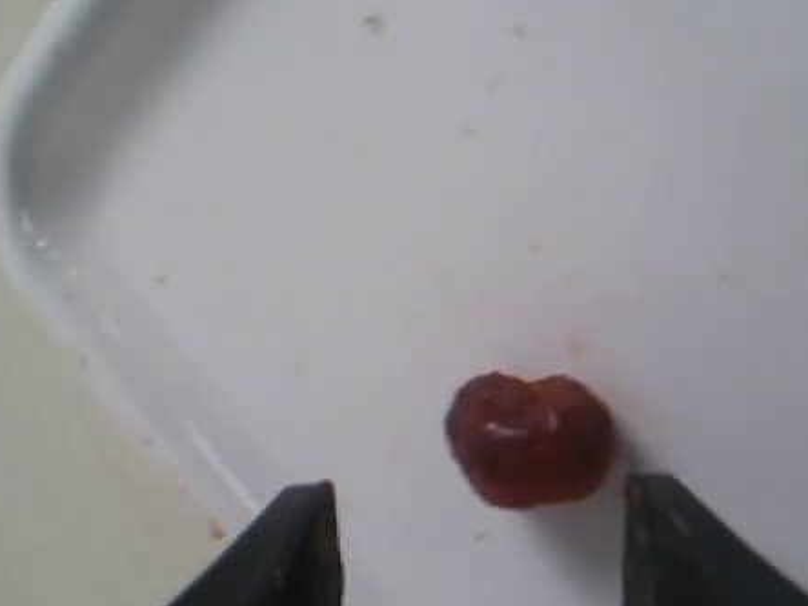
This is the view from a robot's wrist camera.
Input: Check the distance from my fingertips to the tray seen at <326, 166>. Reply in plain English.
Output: About 68 millimetres from the tray seen at <326, 166>.
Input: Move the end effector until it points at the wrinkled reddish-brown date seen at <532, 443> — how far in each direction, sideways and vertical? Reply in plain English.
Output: 8 millimetres to the right and 10 millimetres up, then it's aligned.
